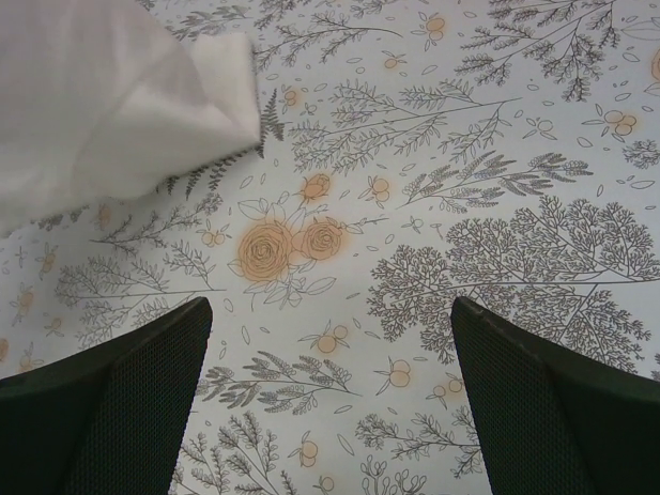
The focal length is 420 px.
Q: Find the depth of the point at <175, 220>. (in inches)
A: 12.5 inches
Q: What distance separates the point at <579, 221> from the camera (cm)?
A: 23.1 centimeters
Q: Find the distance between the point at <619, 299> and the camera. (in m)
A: 0.213 meters
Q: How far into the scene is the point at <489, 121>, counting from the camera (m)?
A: 0.266 meters
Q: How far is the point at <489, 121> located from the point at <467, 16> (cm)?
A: 8.9 centimeters
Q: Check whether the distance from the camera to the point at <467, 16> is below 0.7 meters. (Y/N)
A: Y
